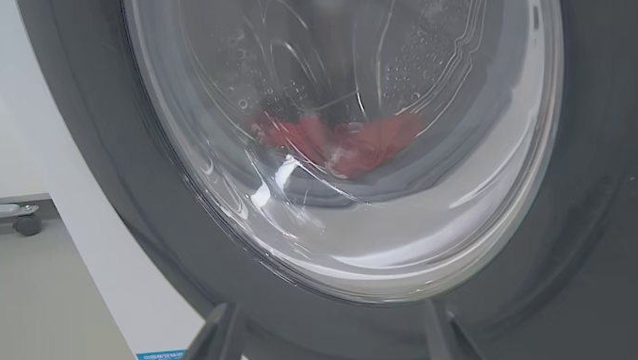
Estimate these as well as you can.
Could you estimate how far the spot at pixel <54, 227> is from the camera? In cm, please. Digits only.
118.8
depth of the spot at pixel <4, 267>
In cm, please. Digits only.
103.3
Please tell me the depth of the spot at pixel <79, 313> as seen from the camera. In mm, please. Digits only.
837
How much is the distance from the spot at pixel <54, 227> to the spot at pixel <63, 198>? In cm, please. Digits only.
88.2
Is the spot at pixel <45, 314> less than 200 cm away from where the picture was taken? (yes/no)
yes
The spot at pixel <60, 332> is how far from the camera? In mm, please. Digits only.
793
